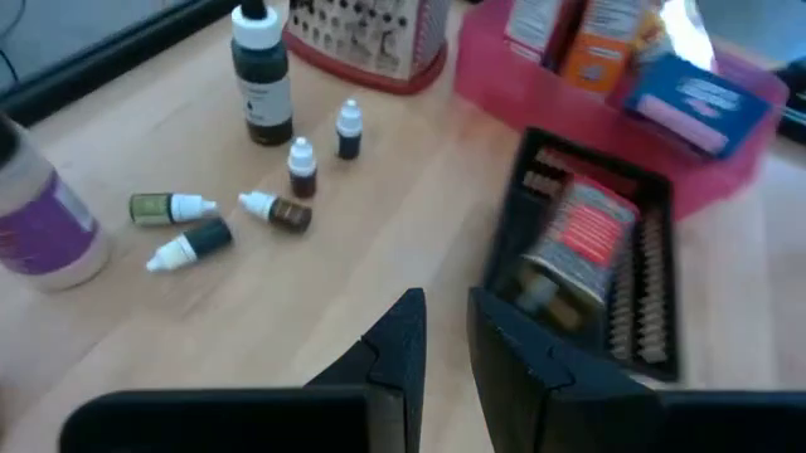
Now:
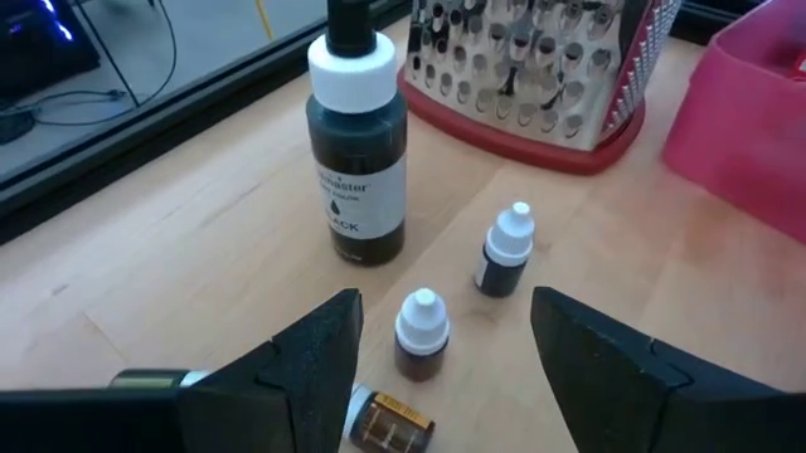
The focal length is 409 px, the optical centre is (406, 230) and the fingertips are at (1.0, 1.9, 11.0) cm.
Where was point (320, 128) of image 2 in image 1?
[241, 57]
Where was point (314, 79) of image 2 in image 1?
[235, 31]
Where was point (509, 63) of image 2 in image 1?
[352, 23]
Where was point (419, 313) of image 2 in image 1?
[298, 151]
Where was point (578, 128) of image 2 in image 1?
[397, 66]
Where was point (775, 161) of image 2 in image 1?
[501, 87]
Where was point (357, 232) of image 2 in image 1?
[263, 121]
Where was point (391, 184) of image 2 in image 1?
[280, 91]
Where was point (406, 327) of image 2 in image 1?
[293, 159]
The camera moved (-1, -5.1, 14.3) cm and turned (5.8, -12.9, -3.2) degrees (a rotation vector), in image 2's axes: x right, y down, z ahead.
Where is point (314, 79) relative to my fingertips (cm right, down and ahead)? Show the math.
Same point in image 1: (235, 31)
Lens distortion: small
With the camera's turn undone = (235, 31) rotated by (-5.8, 12.9, 3.2) degrees = (349, 84)
Parallax in x = 349 - 314 = 35 px
Pixels from centre = 349 - 406 = -57 px
Depth = (focal length * move right - pixels from centre * move ahead) / parallax = (409 * (-1) - (-57) * 14.3) / 35 = (-409 - (-815.1)) / 35 = 406.1 / 35 = 11.6 cm
Right of the camera = (x - centre x) * depth / focal length = (314 - 406) * 11.6 / 409 = -2.6 cm
Down from the camera = (y - centre y) * depth / focal length = (79 - 230) * 11.6 / 409 = -4.3 cm
From the fingertips = (right, down, depth) - fingertips = (-2.6, -4.3, 11.6) - (1.0, 1.9, 11.0) = (-3.6, -6.2, 0.6) cm
If I closed now, would that point be between the fingertips? no
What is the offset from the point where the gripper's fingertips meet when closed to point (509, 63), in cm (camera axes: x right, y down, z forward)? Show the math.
Same point in image 1: (352, 23)
Lens distortion: small
With the camera's turn undone = (352, 23) rotated by (-5.8, 12.9, 3.2) degrees = (455, 73)
Parallax in x = 455 - 509 = -54 px
Pixels from centre = 455 - 406 = 49 px
Depth = (focal length * move right - pixels from centre * move ahead) / parallax = (409 * (-1) - 49 * 14.3) / (-54) = (-409 - 700.7) / (-54) = -1109.7 / (-54) = 20.6 cm
Right of the camera = (x - centre x) * depth / focal length = (509 - 406) * 20.6 / 409 = 5.2 cm
Down from the camera = (y - centre y) * depth / focal length = (63 - 230) * 20.6 / 409 = -8.4 cm
From the fingertips = (right, down, depth) - fingertips = (5.2, -8.4, 20.6) - (1.0, 1.9, 11.0) = (4.2, -10.3, 9.6) cm
If I closed now, would that point be between the fingertips? no
